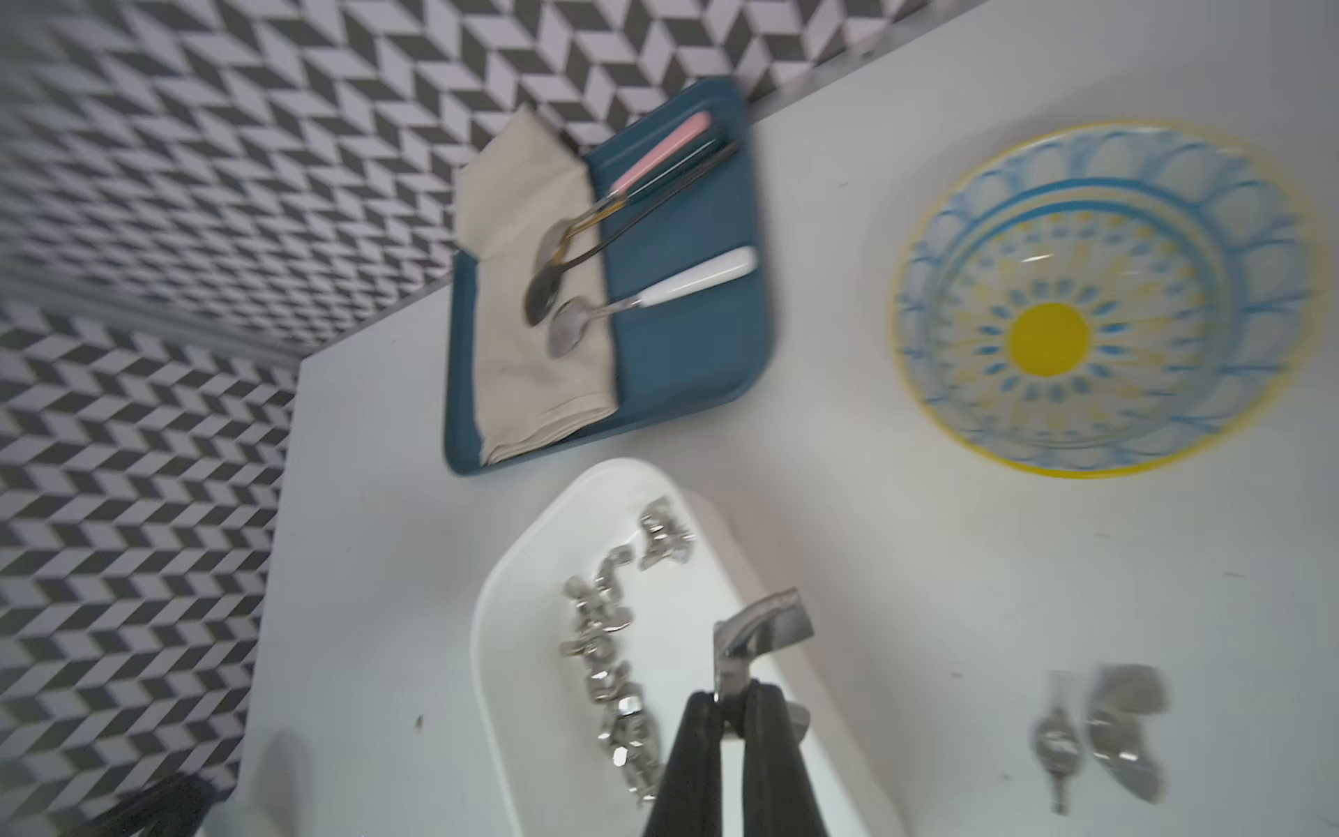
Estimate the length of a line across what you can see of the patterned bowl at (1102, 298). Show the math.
True size ~ 12.1 cm
Opposite edges: (1056, 132), (1155, 467)
Apparent size = sqrt((1155 - 1056)**2 + (467 - 132)**2) = 349 px
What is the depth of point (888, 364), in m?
0.237
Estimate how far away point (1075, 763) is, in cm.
17.8
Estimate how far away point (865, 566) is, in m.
0.224
